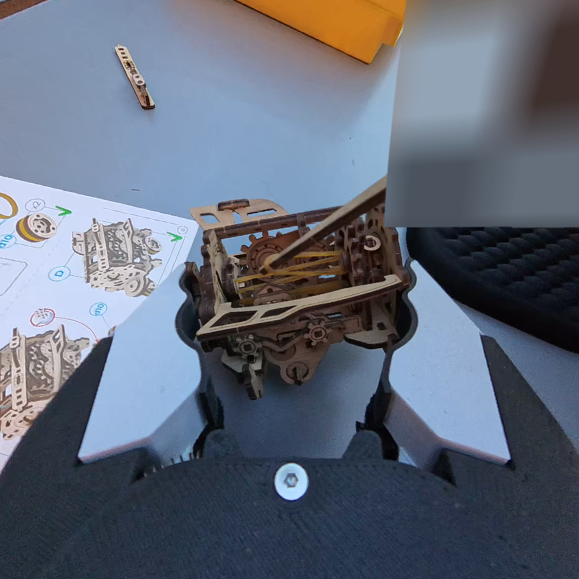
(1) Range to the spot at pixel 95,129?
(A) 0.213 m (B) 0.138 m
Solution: (A) 0.213 m
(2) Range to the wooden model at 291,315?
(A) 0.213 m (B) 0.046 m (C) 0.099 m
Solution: (C) 0.099 m
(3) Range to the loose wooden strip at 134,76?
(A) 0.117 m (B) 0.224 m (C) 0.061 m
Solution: (B) 0.224 m
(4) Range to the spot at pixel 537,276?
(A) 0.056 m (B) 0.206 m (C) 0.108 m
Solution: (B) 0.206 m
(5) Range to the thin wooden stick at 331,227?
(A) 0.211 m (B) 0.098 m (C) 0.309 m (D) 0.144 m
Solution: (B) 0.098 m
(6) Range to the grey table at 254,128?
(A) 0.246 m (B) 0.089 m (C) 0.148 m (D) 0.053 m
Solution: (A) 0.246 m
